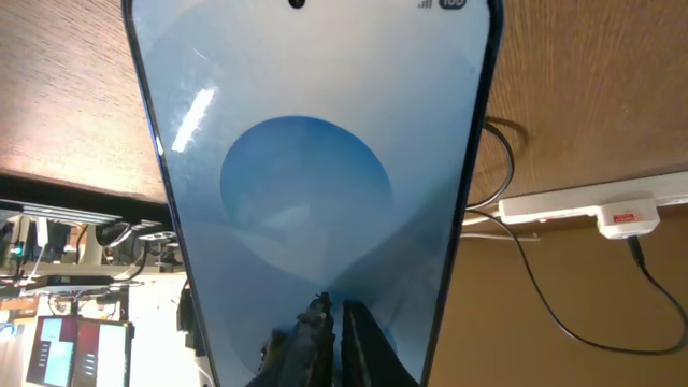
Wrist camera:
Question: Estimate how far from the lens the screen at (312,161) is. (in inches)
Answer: 3.1

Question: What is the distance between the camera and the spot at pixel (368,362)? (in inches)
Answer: 2.5

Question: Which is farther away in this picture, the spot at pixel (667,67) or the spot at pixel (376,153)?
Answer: spot at pixel (667,67)

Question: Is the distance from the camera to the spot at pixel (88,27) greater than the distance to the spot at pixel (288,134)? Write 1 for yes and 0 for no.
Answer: 1

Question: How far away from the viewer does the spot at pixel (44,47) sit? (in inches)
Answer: 5.8

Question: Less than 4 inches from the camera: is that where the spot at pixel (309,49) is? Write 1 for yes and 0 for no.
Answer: 1

